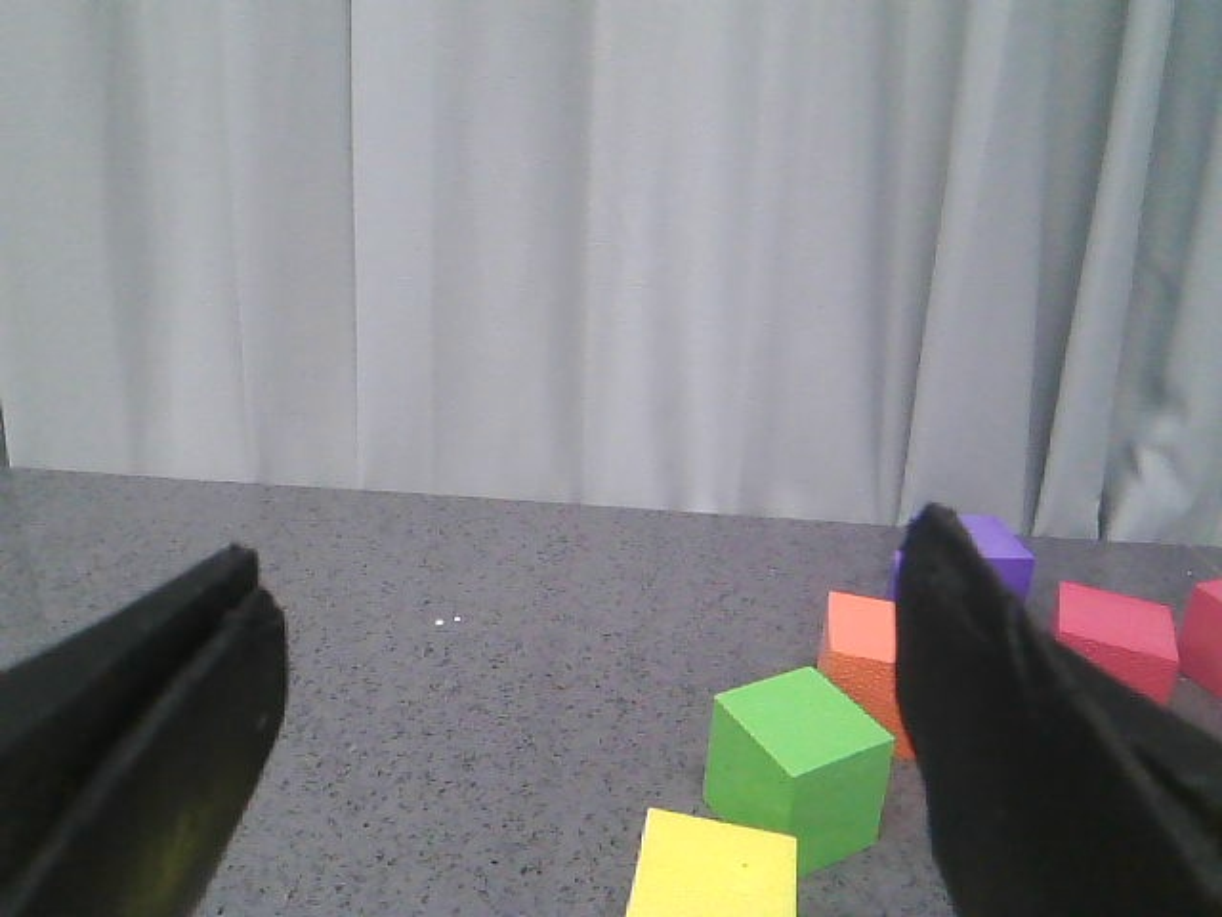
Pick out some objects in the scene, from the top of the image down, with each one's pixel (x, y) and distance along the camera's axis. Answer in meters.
1. white curtain: [812, 258], 0.698 m
2. purple block: [1011, 558], 0.603 m
3. red block: [1133, 640], 0.521 m
4. orange block: [858, 648], 0.500 m
5. green block: [791, 753], 0.418 m
6. yellow block: [688, 866], 0.355 m

